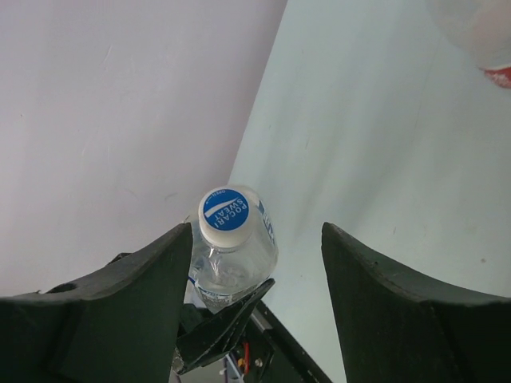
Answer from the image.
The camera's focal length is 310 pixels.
The correct sideways move for the gripper to line up with the bottle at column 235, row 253 is to the left.
Seen from the camera, the offset of the blue-white label at column 226, row 207 from the bottle at column 235, row 253 is 0.4 centimeters to the left, 2.9 centimeters up and 1.4 centimeters back.
